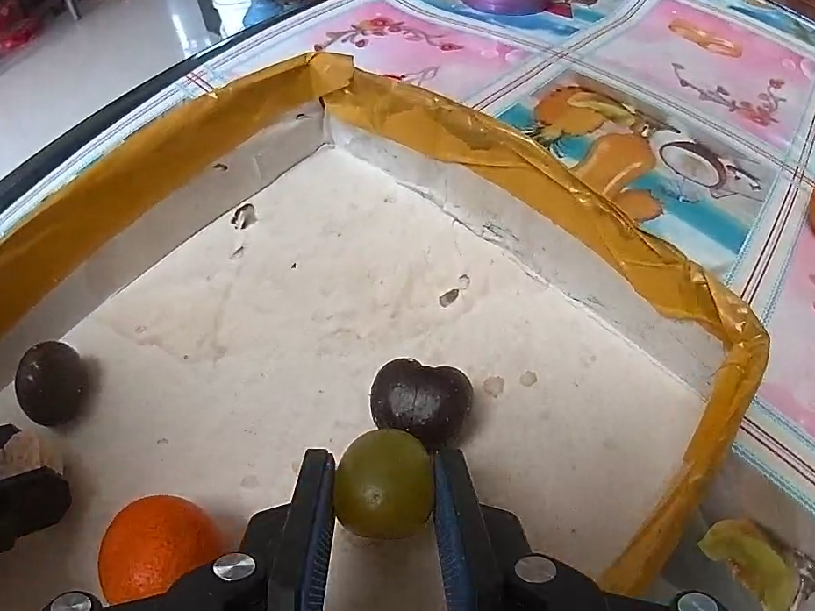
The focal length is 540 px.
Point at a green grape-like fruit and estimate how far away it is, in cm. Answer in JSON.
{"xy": [382, 490], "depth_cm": 11.1}
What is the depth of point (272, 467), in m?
0.15
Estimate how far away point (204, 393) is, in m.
0.16
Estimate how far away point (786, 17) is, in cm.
26.0
